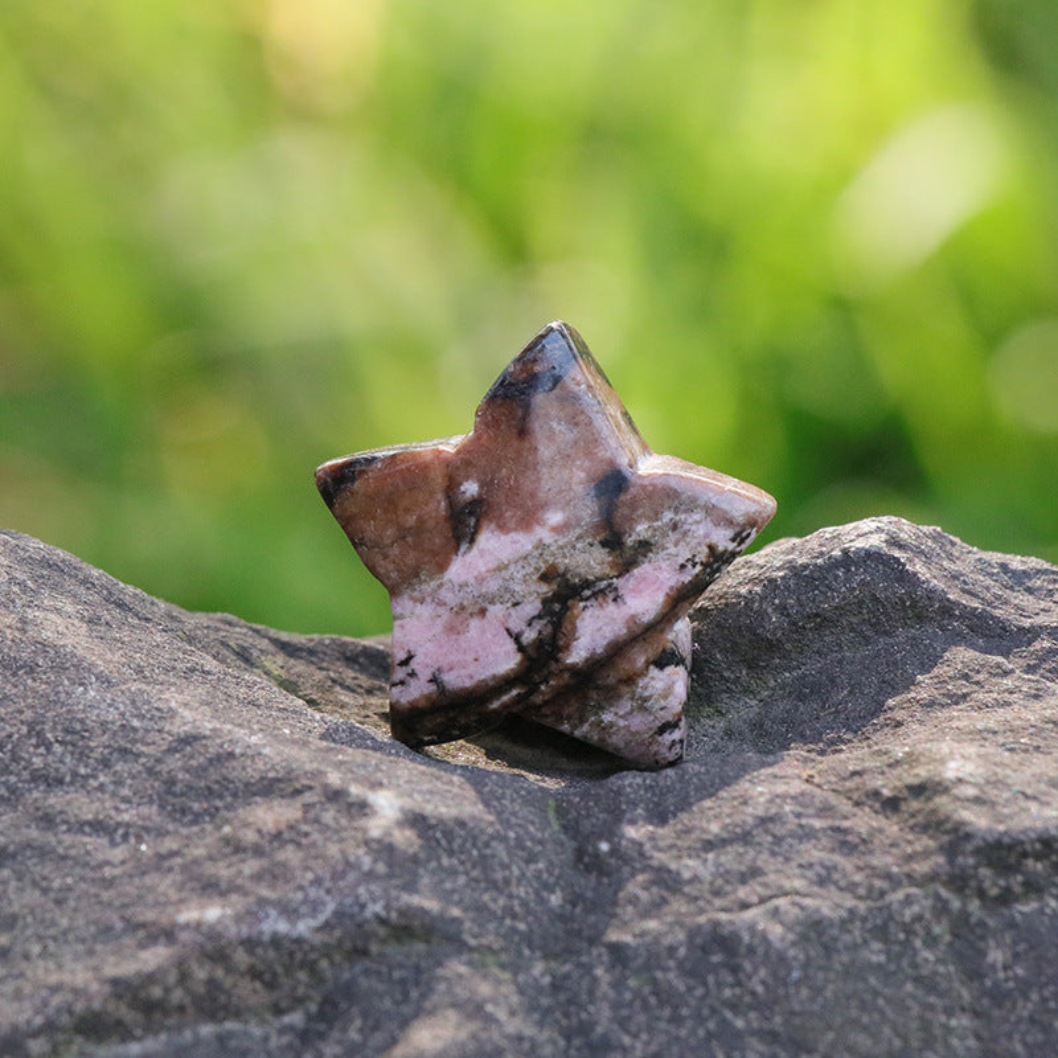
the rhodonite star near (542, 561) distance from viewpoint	12 centimetres
